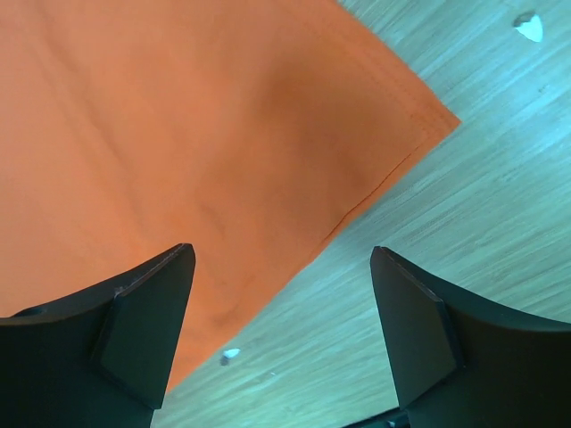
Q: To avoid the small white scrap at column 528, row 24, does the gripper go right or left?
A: Left.
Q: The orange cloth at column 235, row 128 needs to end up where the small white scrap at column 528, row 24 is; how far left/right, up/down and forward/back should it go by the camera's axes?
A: 14.0 centimeters to the right, 3.3 centimeters up and 5.8 centimeters back.
